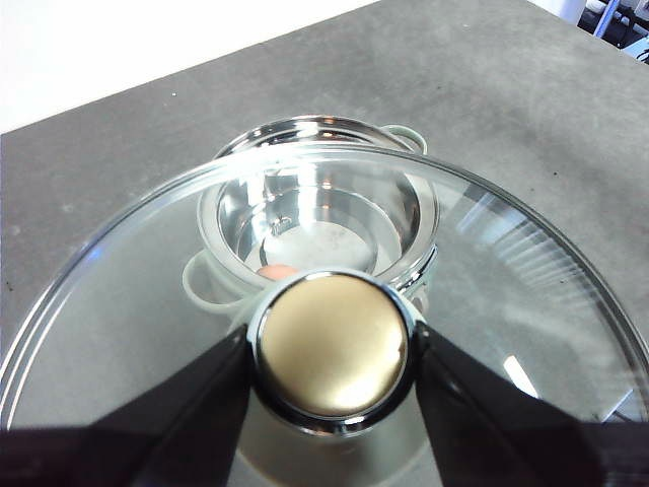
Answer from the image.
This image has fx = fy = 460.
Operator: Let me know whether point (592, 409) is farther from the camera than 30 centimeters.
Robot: Yes
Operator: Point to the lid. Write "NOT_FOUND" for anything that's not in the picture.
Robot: (527, 263)
